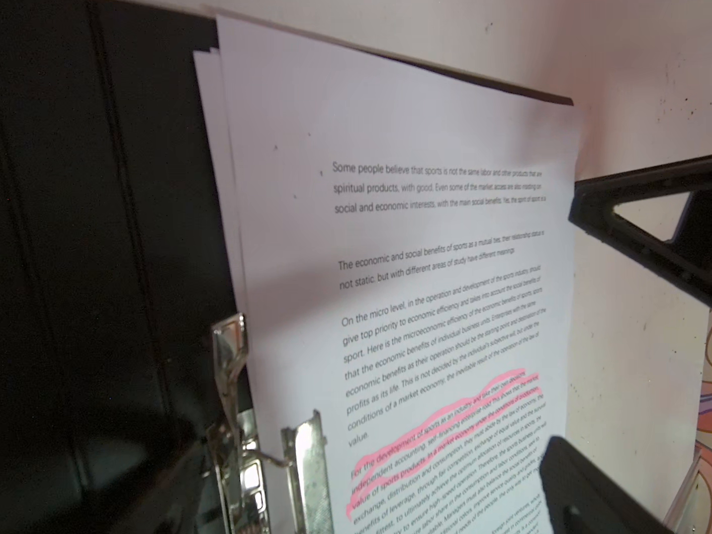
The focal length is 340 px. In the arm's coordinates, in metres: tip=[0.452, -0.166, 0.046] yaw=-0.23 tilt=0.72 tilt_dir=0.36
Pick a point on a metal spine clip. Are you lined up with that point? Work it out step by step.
Metal spine clip: at (246, 470)
Going straight down, the gripper lands at: (306, 415)
Error right in the image: about -0.021 m
Error up in the image: about -0.010 m
Image right, in the arm's axes = (cos(yaw), sin(yaw)) = (cos(-0.23), sin(-0.23)) = (0.974, -0.228)
Image up, in the arm's axes = (-sin(yaw), cos(yaw)) = (0.228, 0.974)
Move = error right * image right + error up * image up = -0.021 * (0.974, -0.228) + (-0.010) * (0.228, 0.974) = (-0.023, -0.005) m
Goal = tip + move = (0.452, -0.166) + (-0.023, -0.005) = (0.429, -0.171) m
Length of the move = sqrt((-0.023)^2 + (-0.005)^2) = 0.024 m
Lined up (within 0.02 m)? 0.024 >= 0.02, so no
